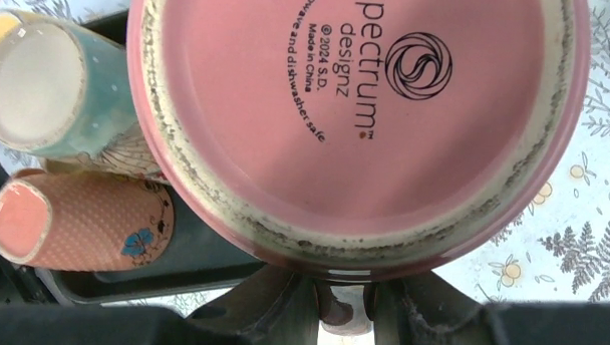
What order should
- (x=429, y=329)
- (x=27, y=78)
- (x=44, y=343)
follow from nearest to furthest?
1. (x=44, y=343)
2. (x=429, y=329)
3. (x=27, y=78)

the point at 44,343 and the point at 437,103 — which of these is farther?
the point at 437,103

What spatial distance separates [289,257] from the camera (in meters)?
0.079

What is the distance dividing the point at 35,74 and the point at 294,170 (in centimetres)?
23.3

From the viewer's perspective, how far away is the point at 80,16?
1.423ft

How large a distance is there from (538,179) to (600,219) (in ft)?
0.823

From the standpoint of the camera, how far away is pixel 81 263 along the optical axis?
1.033ft

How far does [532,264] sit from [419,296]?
0.791ft

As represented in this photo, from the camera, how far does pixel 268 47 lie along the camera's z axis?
76 millimetres

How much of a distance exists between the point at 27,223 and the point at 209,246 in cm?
12.4

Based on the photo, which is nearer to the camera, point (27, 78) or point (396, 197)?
point (396, 197)

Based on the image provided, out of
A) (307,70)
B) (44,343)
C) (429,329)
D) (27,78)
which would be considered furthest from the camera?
(27,78)

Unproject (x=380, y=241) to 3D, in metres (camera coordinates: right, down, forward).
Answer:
(0.013, 0.012, 0.074)

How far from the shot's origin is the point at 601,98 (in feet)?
0.895

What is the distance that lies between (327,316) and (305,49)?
8.1 cm

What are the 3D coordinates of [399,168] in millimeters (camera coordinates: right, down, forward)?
(16, -1, 74)

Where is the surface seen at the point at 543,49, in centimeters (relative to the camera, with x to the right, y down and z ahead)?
(4.0, -2.1, 6.9)

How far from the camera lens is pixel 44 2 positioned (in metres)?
0.452

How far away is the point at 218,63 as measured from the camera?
77 millimetres

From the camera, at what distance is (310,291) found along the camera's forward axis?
0.370 feet

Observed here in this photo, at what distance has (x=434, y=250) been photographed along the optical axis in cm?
7.4

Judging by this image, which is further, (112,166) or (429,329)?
(112,166)

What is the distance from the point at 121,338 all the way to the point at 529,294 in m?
0.302
